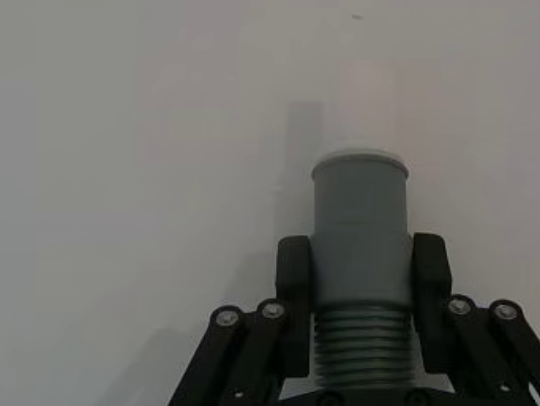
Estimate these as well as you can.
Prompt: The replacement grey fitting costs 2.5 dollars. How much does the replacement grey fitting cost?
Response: The replacement grey fitting costs 2.5 dollars.

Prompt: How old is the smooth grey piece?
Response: Can't tell from the photo

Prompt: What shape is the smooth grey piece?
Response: It is shaped like a cylinder.

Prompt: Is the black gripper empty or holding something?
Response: Holding something

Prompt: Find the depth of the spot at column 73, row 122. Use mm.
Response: Around 214 mm

